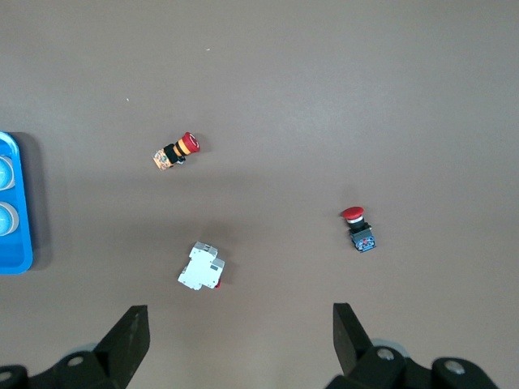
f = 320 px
A gripper closing on the white circuit breaker at pixel (x=204, y=269) needs an opening of about 6.0 centimeters.
The white circuit breaker at pixel (x=204, y=269) sits 56.6 centimeters from the camera.
Based on the photo, the length of the white circuit breaker at pixel (x=204, y=269) is estimated at 8.5 centimeters.
